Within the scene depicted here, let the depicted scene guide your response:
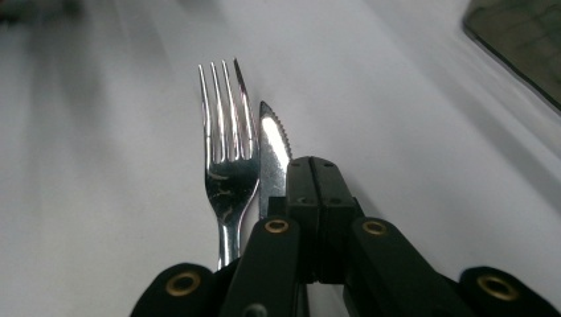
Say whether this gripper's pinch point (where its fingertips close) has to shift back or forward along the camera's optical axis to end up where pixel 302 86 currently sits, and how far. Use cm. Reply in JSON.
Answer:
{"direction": "forward", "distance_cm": 2.3}

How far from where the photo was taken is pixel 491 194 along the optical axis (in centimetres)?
10.2

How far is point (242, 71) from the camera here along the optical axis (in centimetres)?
14.4

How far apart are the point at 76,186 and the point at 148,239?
0.048 m

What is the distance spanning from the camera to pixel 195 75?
14.8cm

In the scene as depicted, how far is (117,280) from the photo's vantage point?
11.0 centimetres

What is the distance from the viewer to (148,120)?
14.1 cm

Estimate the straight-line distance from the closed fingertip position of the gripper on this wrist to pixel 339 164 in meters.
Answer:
0.016

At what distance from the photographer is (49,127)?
0.149m

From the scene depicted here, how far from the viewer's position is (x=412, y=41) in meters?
0.136

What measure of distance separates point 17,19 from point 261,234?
24.3 centimetres

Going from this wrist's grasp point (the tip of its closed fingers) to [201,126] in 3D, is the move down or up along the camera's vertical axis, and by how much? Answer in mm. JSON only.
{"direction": "up", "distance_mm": 22}

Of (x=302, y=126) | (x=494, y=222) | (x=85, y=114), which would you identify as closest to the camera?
(x=494, y=222)

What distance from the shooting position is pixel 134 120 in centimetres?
14.2

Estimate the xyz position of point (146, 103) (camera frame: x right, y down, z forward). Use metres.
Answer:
(-0.068, -0.028, 0.146)

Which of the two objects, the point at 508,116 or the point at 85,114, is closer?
the point at 508,116

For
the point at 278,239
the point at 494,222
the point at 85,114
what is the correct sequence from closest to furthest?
1. the point at 278,239
2. the point at 494,222
3. the point at 85,114

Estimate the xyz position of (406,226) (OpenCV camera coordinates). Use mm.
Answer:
(45, 24, 103)

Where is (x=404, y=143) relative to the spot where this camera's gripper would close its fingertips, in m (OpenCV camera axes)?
(0.041, -0.013, 0.003)

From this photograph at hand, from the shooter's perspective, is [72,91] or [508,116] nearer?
[508,116]

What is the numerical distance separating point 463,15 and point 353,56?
0.187ft

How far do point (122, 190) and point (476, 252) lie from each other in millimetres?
140

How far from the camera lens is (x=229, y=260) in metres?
0.089

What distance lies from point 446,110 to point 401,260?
0.087m

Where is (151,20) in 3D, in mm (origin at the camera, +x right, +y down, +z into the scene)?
(-78, -83, 172)

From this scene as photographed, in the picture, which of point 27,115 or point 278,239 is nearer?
point 278,239

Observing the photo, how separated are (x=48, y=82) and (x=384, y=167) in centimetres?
18.7
